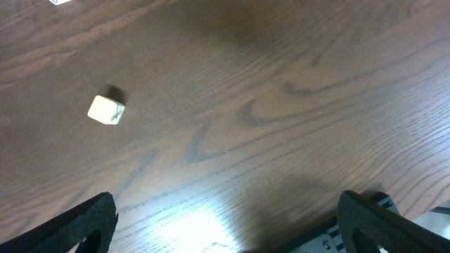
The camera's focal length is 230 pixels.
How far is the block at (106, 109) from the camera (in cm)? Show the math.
Real span ≈ 3.2 cm
Edge pixels: (101, 121), (111, 99)
Span in pixels = √((111 - 101)² + (121 - 99)²) = 24 px
Depth = focal length × real span / span in pixels = 230 × 3.2 / 24 = 30.7 cm
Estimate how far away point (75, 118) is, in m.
0.326
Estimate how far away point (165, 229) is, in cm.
32.8
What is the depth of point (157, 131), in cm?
32.9
